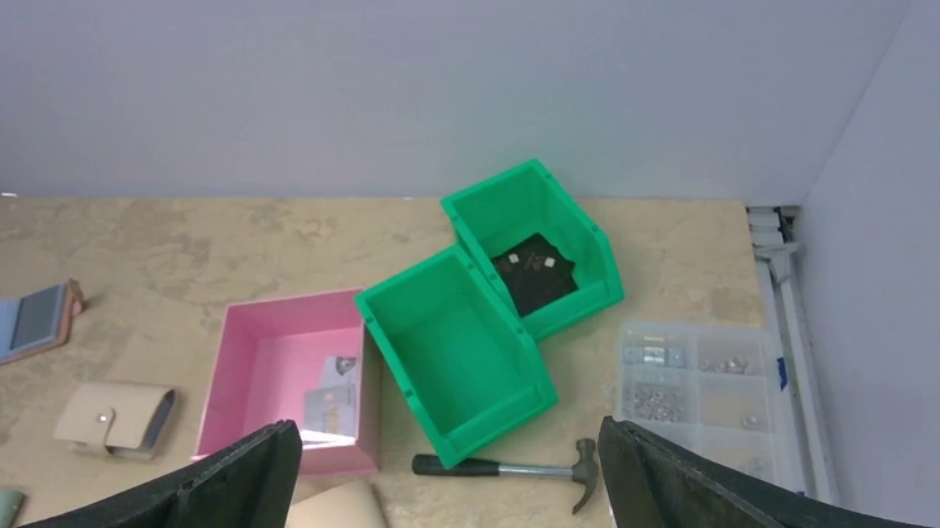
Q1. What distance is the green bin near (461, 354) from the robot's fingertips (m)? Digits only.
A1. 0.432

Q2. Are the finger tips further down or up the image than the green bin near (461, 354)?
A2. down

